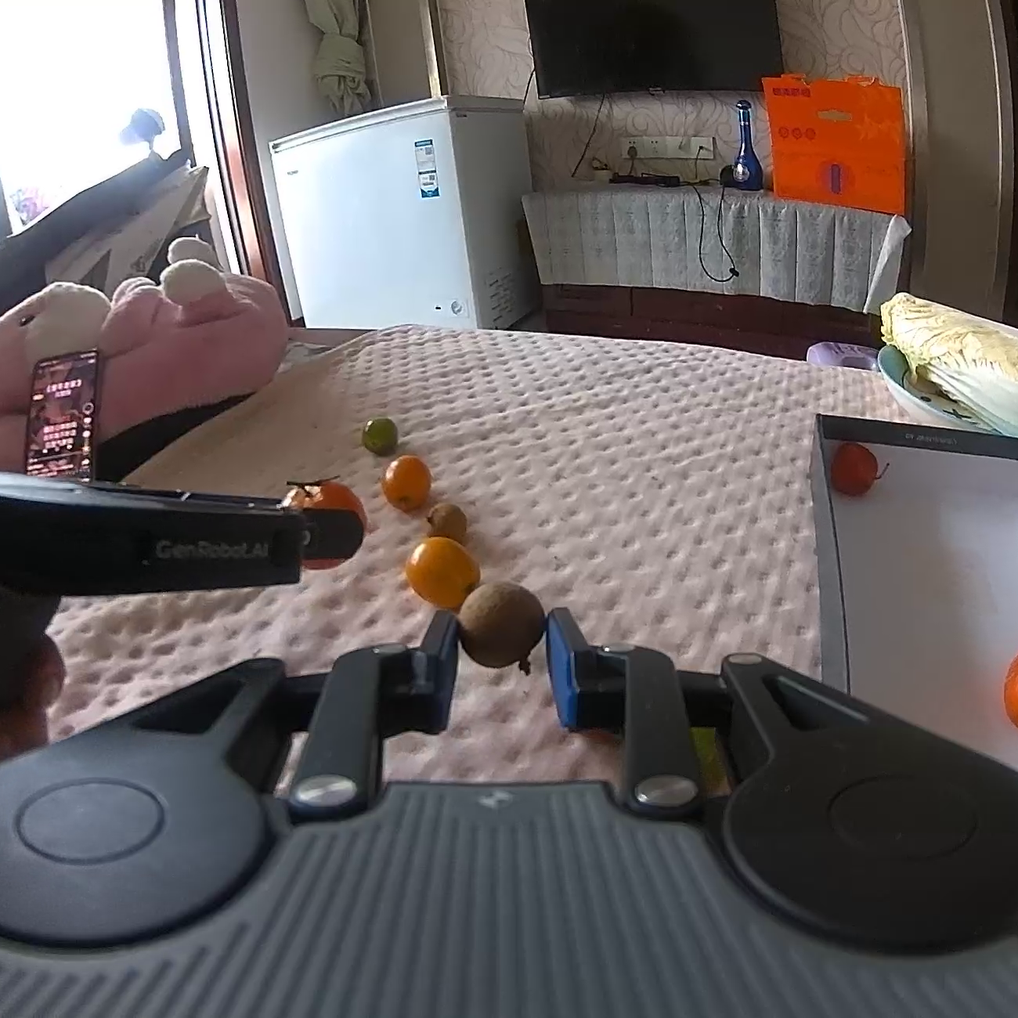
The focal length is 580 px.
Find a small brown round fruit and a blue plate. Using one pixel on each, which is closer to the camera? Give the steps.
Small brown round fruit: at (499, 616), depth ≈ 13.3 cm
Blue plate: at (929, 408), depth ≈ 32.5 cm
Compare the depths: 13.3 < 32.5
Closer: small brown round fruit
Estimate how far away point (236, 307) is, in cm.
49.6
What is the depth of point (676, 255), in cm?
163.5
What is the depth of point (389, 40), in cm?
198.9
